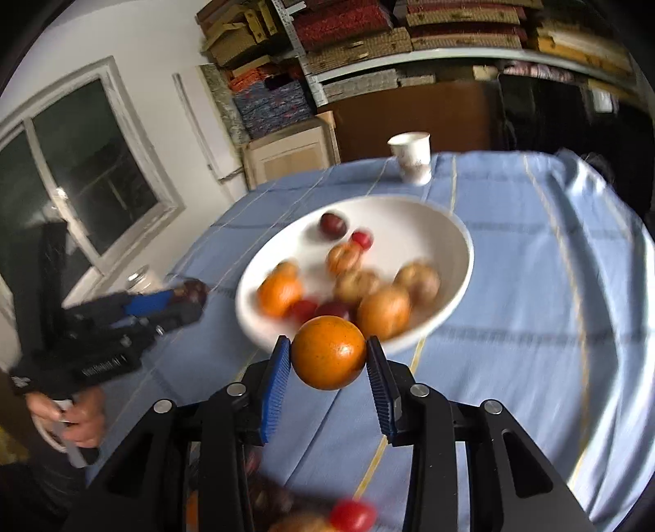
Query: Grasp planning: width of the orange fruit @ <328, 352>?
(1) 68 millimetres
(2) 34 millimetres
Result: 2
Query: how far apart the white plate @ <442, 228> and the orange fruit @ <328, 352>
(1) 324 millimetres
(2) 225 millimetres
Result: 2
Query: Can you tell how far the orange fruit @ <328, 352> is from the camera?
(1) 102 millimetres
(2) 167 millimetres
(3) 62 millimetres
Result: 1
